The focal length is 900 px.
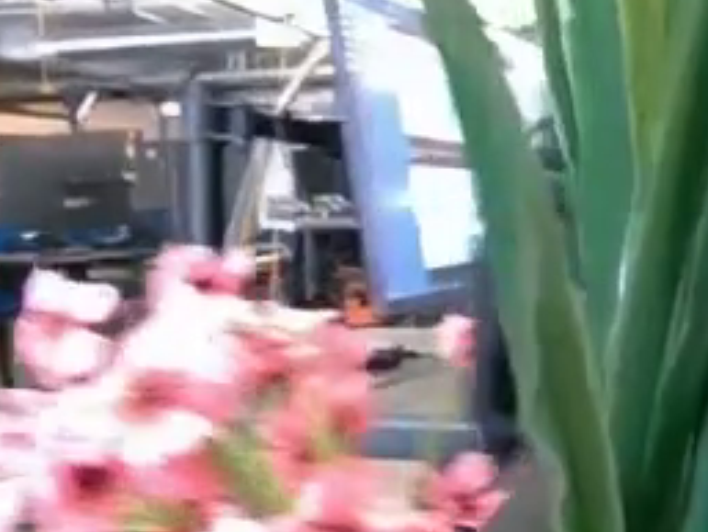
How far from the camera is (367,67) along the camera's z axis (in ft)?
3.494

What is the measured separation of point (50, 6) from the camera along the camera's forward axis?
5.400 meters

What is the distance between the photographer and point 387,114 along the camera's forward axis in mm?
1083

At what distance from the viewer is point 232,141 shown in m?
1.200

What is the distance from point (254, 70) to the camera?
564.2 cm

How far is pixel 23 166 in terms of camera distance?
4190 mm

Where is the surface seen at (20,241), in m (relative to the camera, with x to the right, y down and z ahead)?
(-1.416, -0.099, 4.248)

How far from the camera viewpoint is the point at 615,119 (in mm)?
87

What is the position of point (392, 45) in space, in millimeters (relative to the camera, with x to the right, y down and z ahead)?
(52, -268, 1117)

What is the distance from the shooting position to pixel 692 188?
0.080 m

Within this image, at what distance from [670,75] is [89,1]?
223.06 inches

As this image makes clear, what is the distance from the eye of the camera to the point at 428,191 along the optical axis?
1.130m

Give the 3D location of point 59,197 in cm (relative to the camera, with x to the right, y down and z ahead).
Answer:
(-125.1, -29.2, 423.8)

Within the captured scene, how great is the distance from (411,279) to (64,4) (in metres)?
4.841
